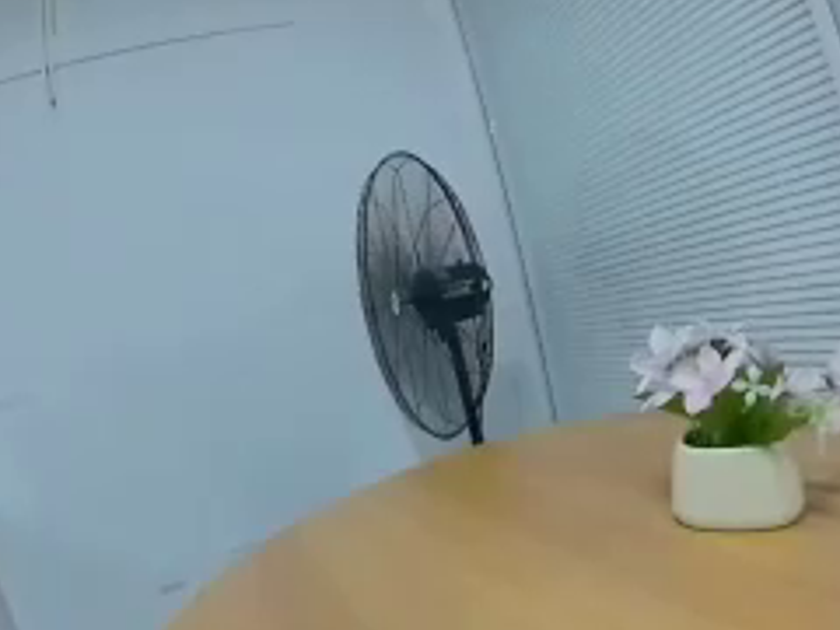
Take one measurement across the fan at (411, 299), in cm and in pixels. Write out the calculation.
Real size ≈ 34.4 cm
Endpoints: (365, 304), (487, 293)
Apparent size = √((487 - 365)² + (304 - 293)²) = 122 px
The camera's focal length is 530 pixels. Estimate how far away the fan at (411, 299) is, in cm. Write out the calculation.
Depth = focal length × real size / apparent size = 530 × 34.4 / 122 = 149.4 cm
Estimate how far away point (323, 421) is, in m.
1.745
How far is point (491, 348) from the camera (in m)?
1.498
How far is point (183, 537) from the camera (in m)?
1.642
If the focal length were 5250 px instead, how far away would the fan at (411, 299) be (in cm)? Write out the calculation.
Depth = focal length × real size / apparent size = 5250 × 34.4 / 122 = 1480.3 cm
